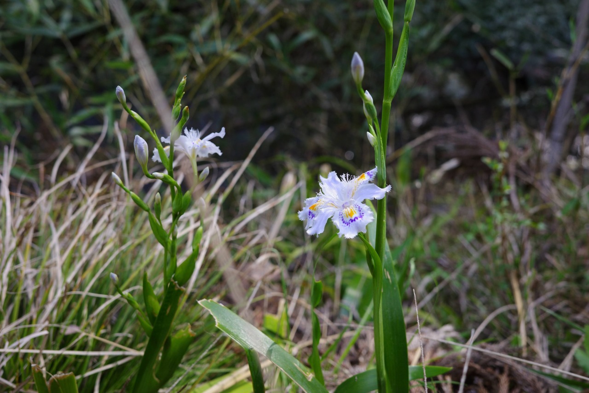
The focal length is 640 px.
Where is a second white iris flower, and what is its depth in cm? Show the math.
Location: (193, 144)
Endpoints: (153, 151), (224, 136)
Span in pixels = √((224 - 153)² + (151 - 136)²) = 73 px
Real span ≈ 4.8 cm
Distance = focal length · real span / span in pixels = 640 · 4.8 / 73 = 42.1 cm
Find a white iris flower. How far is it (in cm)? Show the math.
Location: (342, 204)
Endpoints: (303, 220), (389, 185)
Span in pixels = √((389 - 303)² + (220 - 185)²) = 93 px
Real span ≈ 5.7 cm
Distance = focal length · real span / span in pixels = 640 · 5.7 / 93 = 39.2 cm
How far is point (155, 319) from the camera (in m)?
0.42
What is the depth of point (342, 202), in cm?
39.2
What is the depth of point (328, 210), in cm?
39.0
